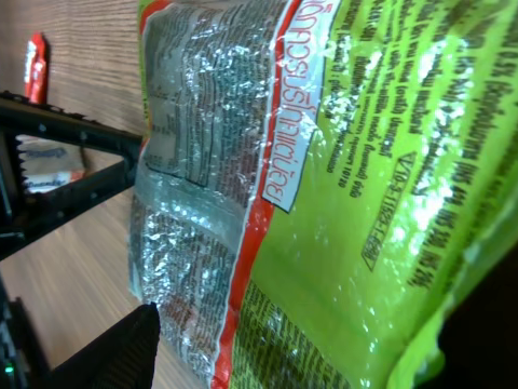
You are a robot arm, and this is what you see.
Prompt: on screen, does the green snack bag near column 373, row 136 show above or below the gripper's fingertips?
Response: above

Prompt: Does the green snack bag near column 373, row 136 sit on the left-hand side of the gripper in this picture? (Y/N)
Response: N

